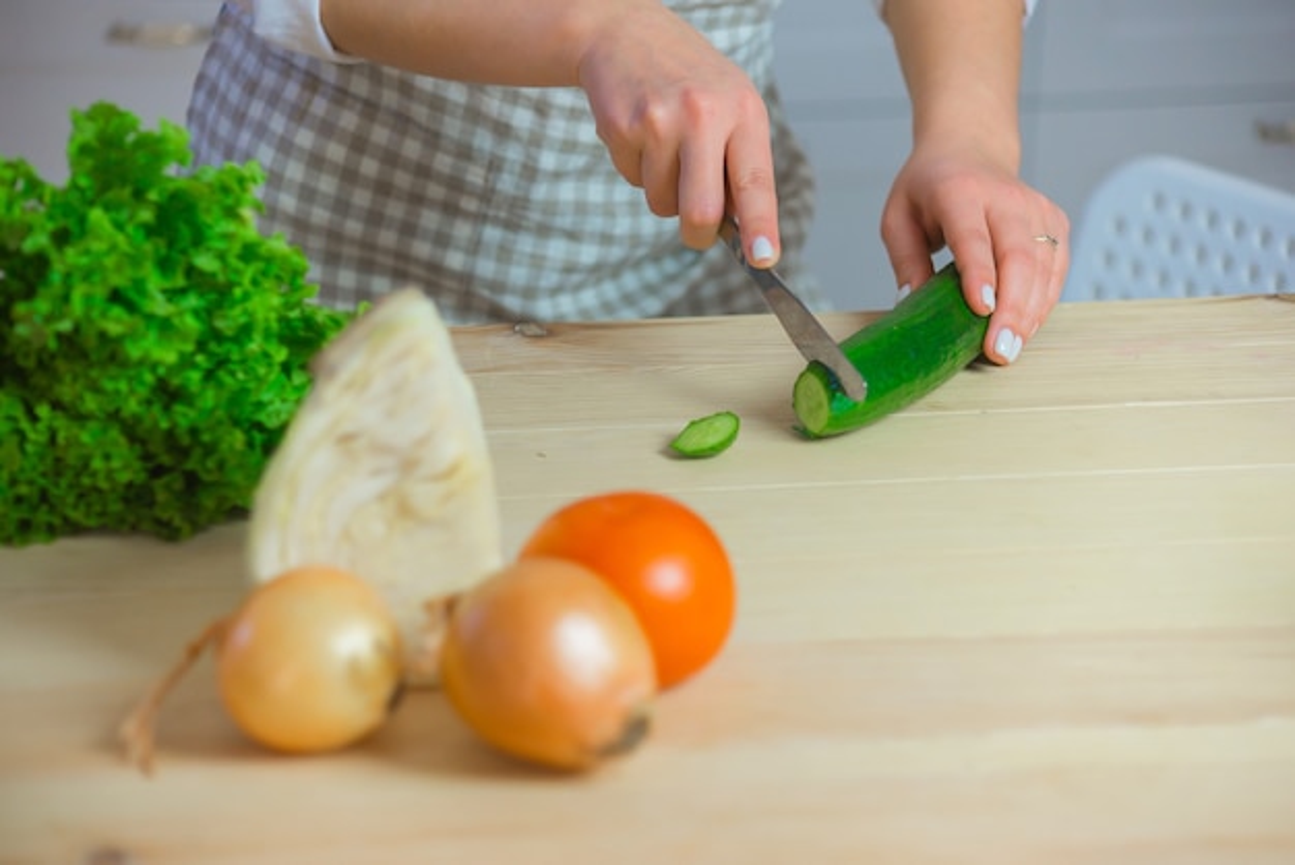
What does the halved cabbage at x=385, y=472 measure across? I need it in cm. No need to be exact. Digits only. 9
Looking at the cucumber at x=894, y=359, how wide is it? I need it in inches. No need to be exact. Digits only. 2
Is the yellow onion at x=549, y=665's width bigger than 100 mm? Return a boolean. False
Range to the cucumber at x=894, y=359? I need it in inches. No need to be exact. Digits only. 46
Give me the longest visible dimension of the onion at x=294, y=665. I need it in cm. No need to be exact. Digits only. 10
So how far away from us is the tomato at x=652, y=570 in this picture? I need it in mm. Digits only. 871
